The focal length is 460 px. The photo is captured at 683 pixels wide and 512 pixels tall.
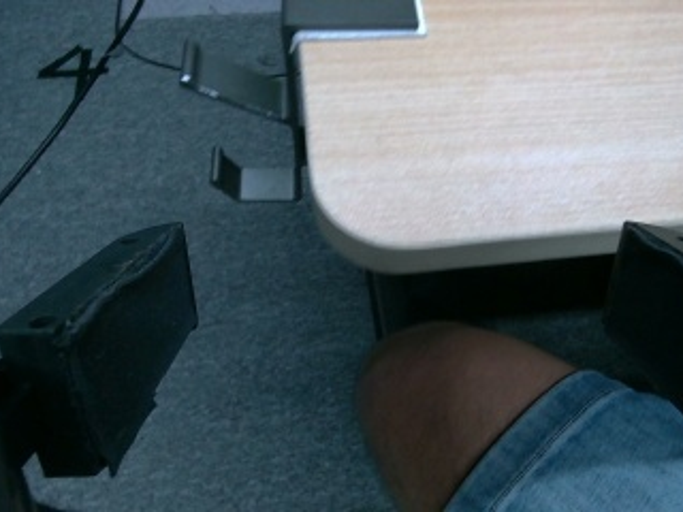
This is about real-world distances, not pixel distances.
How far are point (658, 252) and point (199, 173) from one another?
2.989 ft

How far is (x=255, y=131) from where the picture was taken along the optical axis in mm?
955

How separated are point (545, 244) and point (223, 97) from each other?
0.424 feet

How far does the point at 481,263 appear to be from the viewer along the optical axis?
0.421 feet

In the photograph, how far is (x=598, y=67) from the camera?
14.8 cm

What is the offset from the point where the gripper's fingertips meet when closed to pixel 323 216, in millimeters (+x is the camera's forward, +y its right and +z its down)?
(21, -16, -6)

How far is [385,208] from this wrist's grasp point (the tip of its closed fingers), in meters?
0.02

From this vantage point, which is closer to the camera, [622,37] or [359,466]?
[622,37]

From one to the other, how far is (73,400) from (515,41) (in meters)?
0.16

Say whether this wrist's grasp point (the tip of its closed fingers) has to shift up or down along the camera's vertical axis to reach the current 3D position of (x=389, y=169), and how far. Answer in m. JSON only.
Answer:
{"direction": "up", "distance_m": 0.020}

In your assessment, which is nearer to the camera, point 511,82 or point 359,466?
point 511,82

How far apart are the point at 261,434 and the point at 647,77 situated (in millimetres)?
694

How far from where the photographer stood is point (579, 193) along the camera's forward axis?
128 mm

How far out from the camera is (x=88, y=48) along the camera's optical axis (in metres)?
1.06

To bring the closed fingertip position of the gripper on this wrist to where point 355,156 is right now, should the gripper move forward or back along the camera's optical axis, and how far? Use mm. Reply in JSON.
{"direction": "forward", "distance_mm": 26}

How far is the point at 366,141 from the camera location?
0.14 m

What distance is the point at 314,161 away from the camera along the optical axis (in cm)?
13.2

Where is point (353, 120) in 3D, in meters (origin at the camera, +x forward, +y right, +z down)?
(0.138, 0.004, -0.040)

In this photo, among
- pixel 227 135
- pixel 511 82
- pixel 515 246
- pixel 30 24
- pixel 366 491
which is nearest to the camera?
pixel 515 246

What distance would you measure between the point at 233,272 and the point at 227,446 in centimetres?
28.5

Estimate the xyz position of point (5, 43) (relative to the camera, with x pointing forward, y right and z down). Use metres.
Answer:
(1.061, -0.739, -0.469)

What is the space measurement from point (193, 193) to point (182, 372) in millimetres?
335

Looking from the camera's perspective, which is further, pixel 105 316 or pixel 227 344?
pixel 227 344

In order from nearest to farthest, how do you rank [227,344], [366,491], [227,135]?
[366,491] < [227,344] < [227,135]

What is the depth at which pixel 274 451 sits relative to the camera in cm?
70.4

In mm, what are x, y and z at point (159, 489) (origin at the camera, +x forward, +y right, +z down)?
(691, -266, 342)

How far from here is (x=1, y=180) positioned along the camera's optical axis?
35.97 inches
